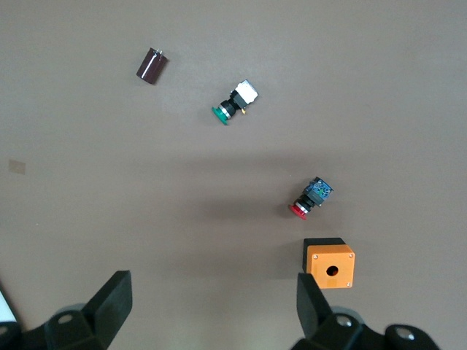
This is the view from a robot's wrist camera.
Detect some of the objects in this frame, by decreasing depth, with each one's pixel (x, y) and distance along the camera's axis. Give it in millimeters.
- orange control box: [330, 261], 506 mm
- dark brown battery: [155, 61], 459 mm

